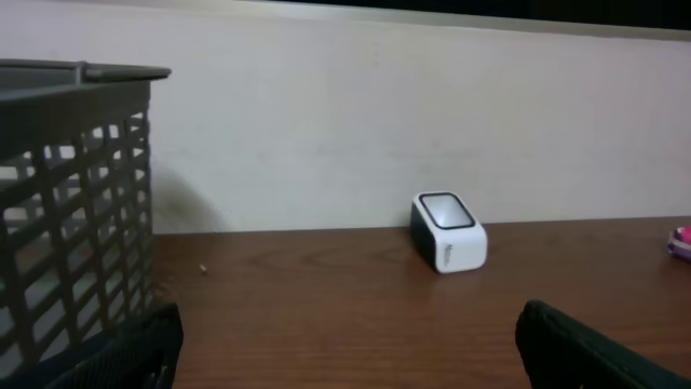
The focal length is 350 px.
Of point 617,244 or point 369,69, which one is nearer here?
point 369,69

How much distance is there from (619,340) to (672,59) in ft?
1.859

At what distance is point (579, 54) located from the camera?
61.8 cm

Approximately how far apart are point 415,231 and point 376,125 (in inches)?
7.49

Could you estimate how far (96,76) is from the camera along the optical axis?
215 mm

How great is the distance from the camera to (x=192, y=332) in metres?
0.393

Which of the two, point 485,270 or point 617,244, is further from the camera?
point 617,244

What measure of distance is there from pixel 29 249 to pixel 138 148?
145mm

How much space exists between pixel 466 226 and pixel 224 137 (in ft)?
1.337

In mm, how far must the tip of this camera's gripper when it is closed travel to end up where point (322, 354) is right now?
310

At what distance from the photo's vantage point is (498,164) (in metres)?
0.665

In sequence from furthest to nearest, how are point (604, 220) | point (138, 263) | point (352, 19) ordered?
point (604, 220)
point (352, 19)
point (138, 263)

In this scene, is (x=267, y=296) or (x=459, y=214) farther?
(x=459, y=214)

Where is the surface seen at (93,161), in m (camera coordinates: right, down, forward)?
(-0.174, -0.023, 0.236)

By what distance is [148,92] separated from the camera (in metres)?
0.308

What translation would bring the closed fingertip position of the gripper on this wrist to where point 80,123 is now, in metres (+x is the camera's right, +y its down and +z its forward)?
(-0.163, -0.077, 0.116)

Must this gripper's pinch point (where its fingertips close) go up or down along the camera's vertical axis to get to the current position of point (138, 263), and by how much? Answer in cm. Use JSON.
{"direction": "down", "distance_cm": 3.0}

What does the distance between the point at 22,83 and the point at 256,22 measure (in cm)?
30.6

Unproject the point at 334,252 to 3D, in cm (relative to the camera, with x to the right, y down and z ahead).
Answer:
(-2.4, 9.2, 57.2)

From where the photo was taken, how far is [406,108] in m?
0.597

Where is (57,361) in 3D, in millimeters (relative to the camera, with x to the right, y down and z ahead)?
(-52, 30, 62)

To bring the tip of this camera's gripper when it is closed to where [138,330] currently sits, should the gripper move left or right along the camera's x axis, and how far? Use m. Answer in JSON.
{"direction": "left", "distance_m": 0.046}

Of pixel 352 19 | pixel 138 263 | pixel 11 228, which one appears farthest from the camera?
pixel 352 19

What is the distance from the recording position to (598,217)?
2.468 ft

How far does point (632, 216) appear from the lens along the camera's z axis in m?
0.769

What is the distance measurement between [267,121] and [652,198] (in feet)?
2.726

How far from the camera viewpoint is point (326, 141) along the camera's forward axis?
59.4cm
